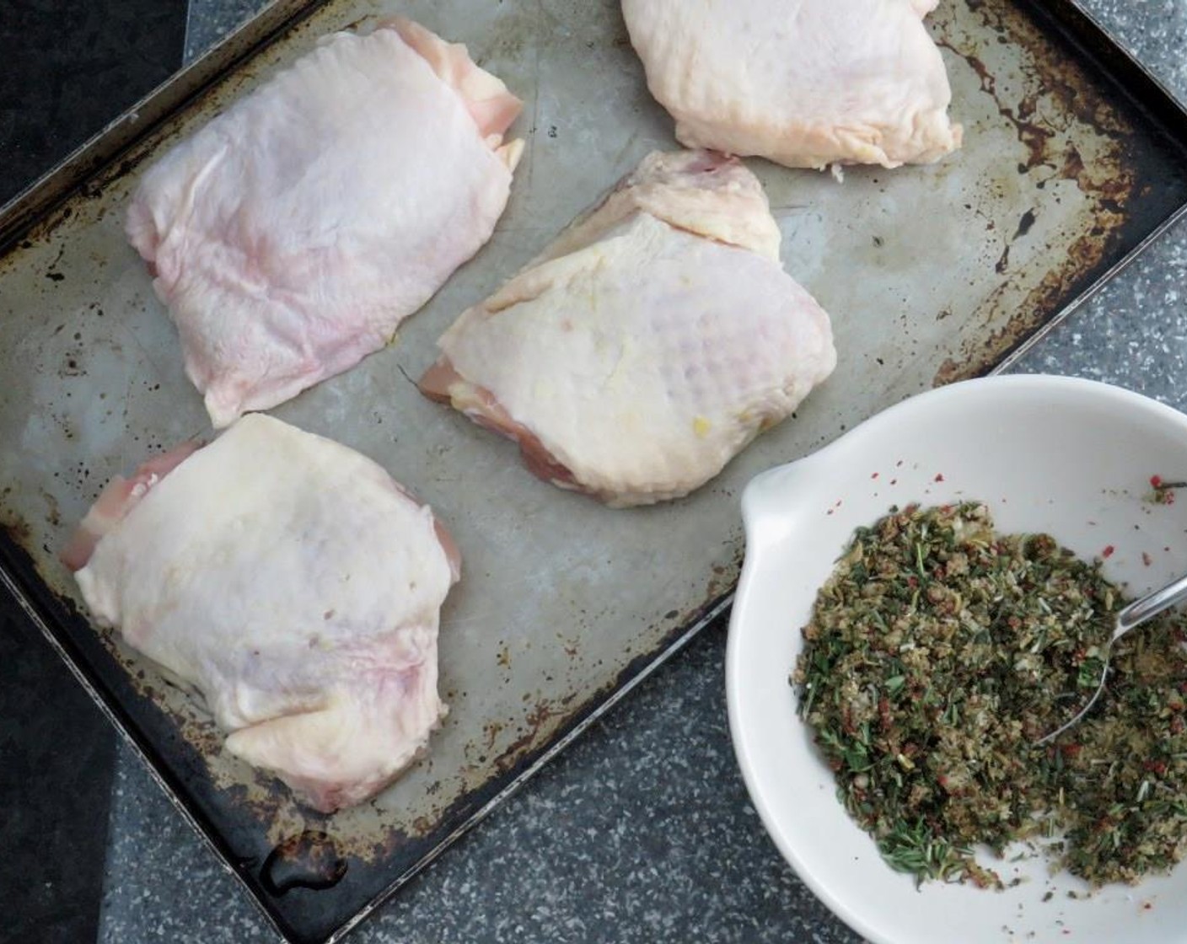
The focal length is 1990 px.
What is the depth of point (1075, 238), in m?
0.68
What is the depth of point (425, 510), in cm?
65.9
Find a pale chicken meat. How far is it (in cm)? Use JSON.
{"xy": [645, 336], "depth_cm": 65.4}
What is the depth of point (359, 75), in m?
0.68
